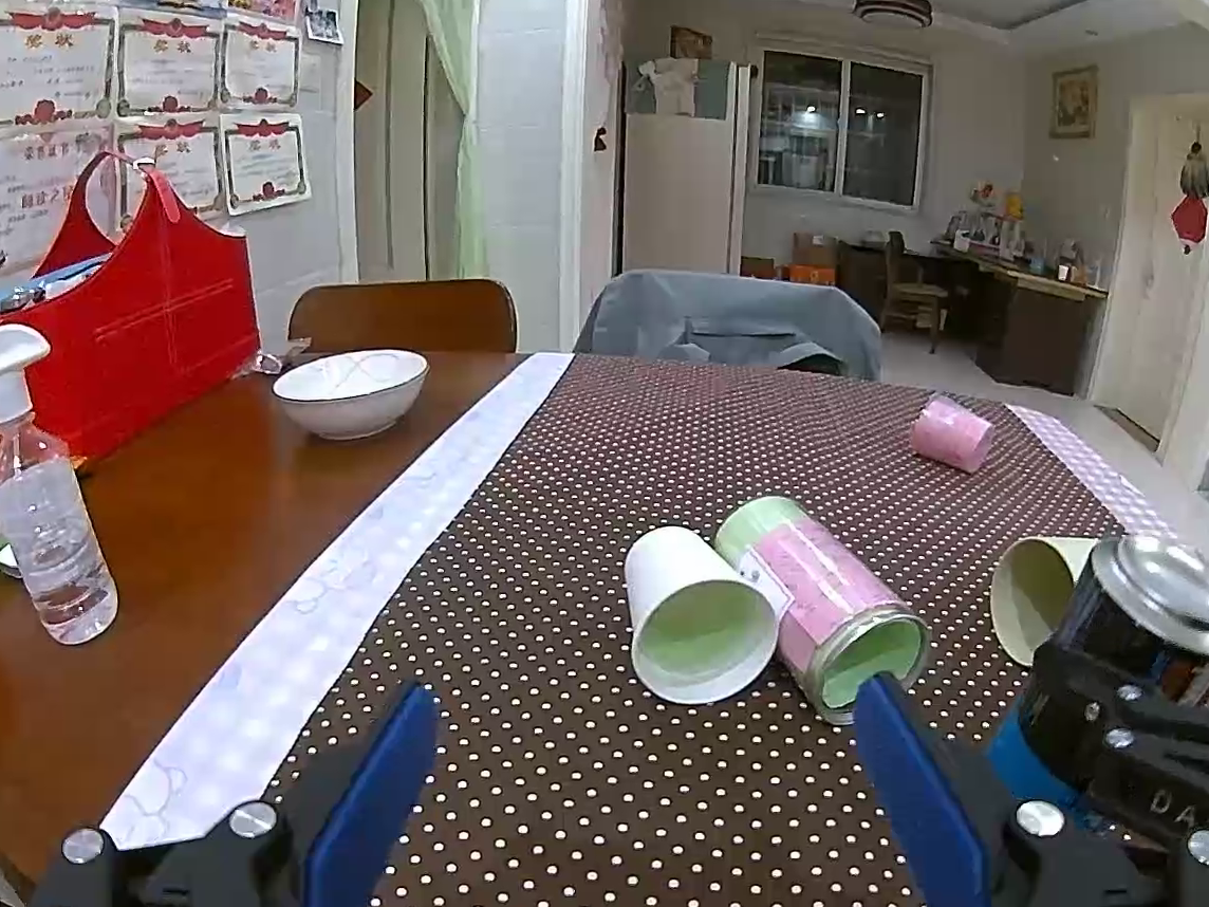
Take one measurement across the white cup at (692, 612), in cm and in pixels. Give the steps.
Actual size ≈ 7.1 cm
Opposite edges: (637, 675), (733, 568)
Size in the image = √((733 − 637)² + (675 − 568)²) = 144 px
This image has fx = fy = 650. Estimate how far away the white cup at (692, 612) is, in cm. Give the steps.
Depth = focal length × actual size / size in the image = 650 × 7.1 / 144 = 32.0 cm
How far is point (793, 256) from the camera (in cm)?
467.9
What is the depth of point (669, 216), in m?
3.600
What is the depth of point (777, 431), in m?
0.647
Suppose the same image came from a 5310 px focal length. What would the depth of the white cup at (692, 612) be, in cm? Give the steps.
Depth = focal length × actual size / size in the image = 5310 × 7.1 / 144 = 261.8 cm
